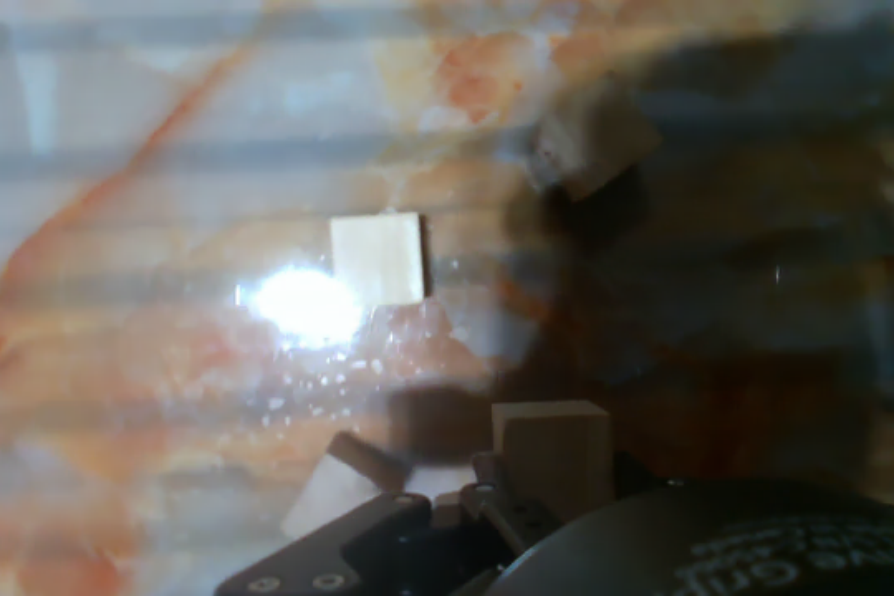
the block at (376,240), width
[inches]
1.1 inches.
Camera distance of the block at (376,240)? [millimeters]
244 millimeters.
